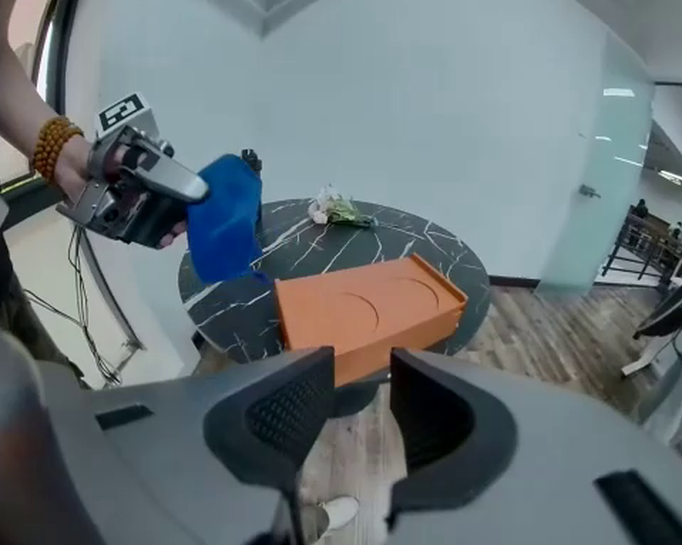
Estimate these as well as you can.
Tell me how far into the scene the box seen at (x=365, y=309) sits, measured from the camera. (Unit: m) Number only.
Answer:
0.274
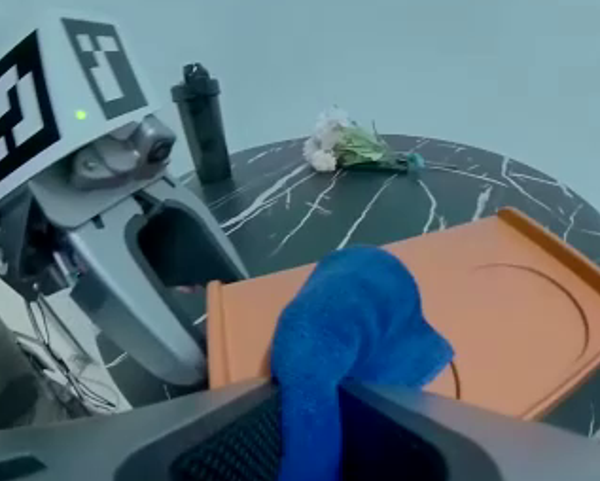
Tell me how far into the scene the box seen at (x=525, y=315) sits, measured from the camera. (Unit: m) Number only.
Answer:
0.135
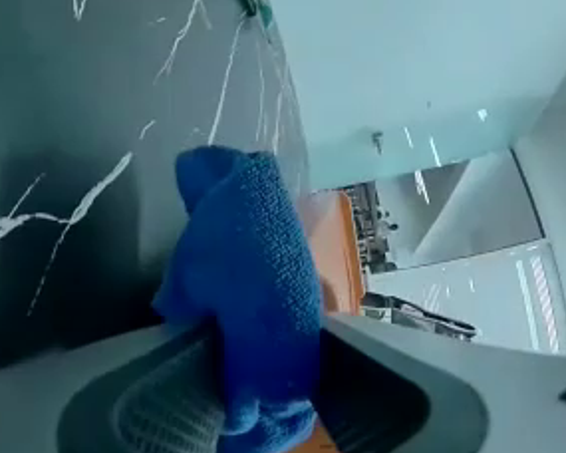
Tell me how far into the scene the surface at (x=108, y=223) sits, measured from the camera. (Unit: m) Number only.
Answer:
0.114
